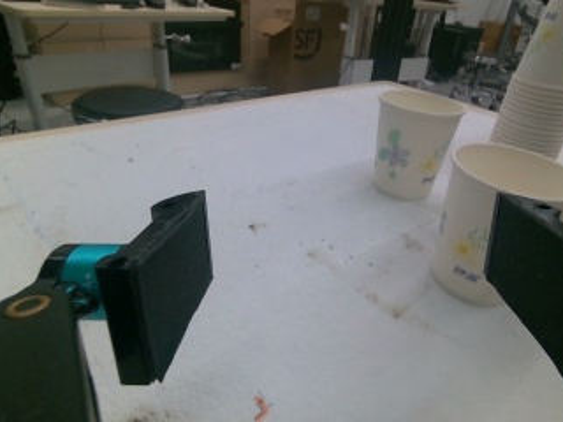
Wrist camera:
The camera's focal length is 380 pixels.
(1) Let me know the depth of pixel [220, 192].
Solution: 0.323 m
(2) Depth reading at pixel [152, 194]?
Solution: 0.315 m
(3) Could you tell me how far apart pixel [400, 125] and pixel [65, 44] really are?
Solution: 2.114 m
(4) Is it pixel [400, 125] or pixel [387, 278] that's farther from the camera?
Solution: Pixel [400, 125]
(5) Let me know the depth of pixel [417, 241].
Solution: 0.276 m
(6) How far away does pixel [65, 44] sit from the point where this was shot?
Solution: 1.925 m
